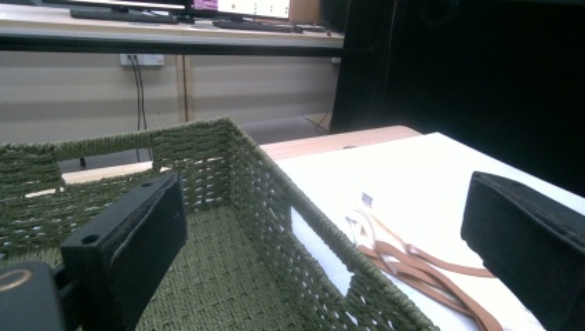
> Checking: how far is the spot at pixel (547, 99) from the spot at pixel (251, 119)? (in centimetres)
129cm
> How much further from the camera does the spot at pixel (276, 93) appear to be than the spot at pixel (65, 48)? (in centimetres)
86cm
> Report the depth difference of the spot at pixel (541, 68) with respect to the spot at pixel (140, 251). (in centimetres)
86cm
> Tell me the depth offset from the spot at pixel (547, 99) to the spot at pixel (251, 119). (in centimetres)
78cm
> Checking: how far is the spot at pixel (371, 214) from my camera right now? (in centimetres)
41cm
> Give an estimate of the distance between the spot at pixel (371, 214) and the spot at pixel (541, 68). (in centimetres)
93cm
> distance the spot at pixel (276, 93) and the spot at pixel (140, 251)
(in centimetres)
169cm
